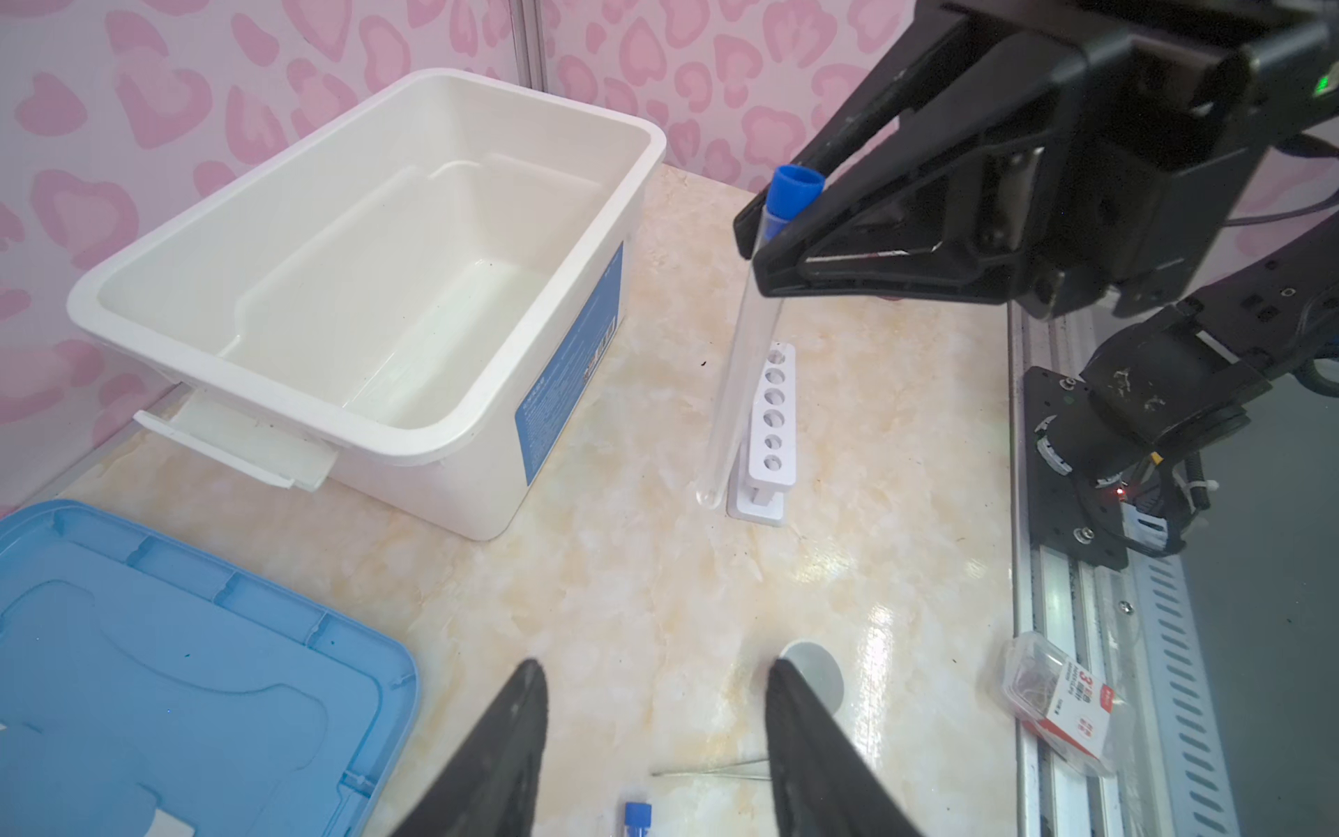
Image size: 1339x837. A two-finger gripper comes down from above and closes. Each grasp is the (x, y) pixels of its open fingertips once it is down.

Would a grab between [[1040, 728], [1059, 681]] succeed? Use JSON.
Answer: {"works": false, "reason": "too_narrow"}

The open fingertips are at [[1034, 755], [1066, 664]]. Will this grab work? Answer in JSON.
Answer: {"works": true}

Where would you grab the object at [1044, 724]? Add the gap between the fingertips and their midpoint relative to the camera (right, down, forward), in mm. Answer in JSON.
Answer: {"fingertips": [[1029, 767], [1067, 650]], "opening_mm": 90, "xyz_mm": [276, 185, 322]}

